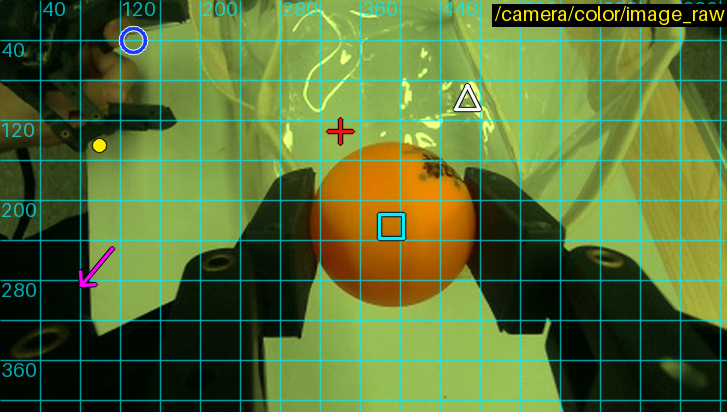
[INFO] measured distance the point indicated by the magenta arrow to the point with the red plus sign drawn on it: 345 mm.
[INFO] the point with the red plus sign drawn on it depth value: 359 mm.
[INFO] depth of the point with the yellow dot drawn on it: 365 mm.
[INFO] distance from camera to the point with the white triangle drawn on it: 364 mm.
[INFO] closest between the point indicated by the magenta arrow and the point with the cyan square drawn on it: The point with the cyan square drawn on it.
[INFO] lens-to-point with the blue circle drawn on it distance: 395 mm.
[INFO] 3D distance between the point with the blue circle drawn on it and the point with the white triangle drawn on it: 355 mm.
